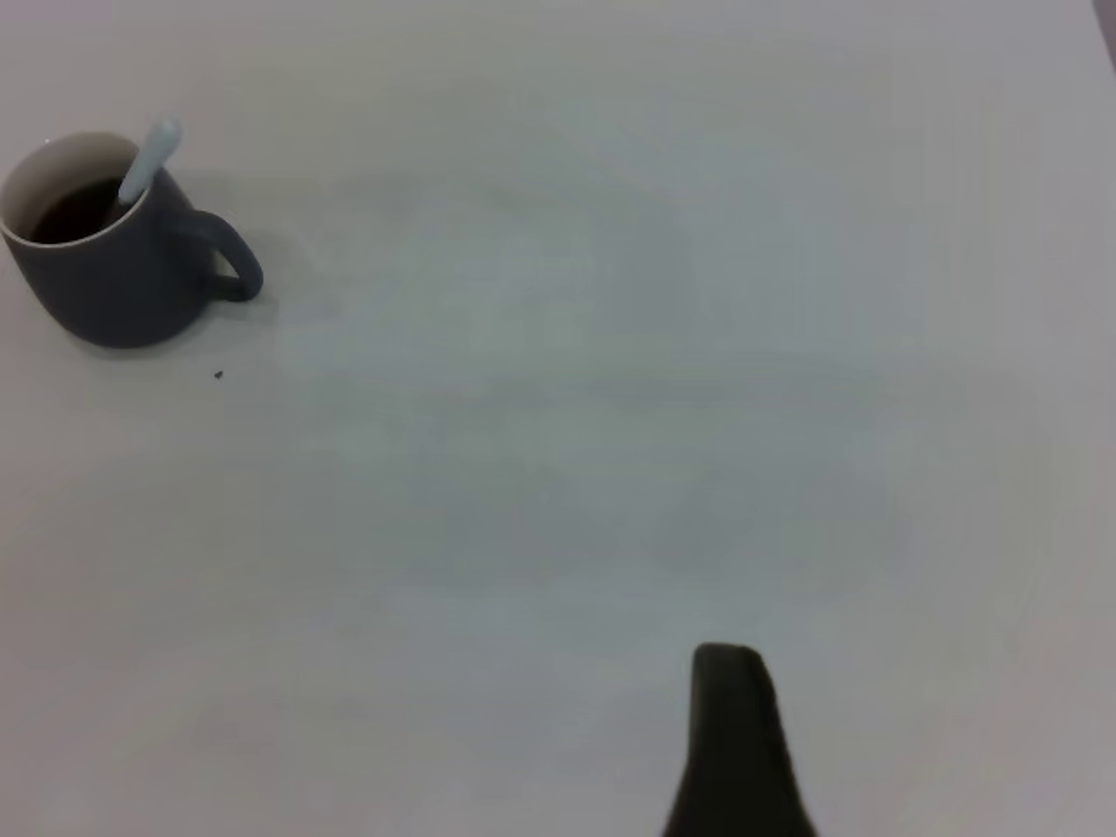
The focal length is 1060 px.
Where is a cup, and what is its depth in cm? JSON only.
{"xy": [114, 264], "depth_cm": 53.8}
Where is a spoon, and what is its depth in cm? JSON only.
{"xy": [150, 161], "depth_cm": 53.1}
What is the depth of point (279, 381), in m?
0.579
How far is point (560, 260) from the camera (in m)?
0.612
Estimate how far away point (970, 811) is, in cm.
45.5
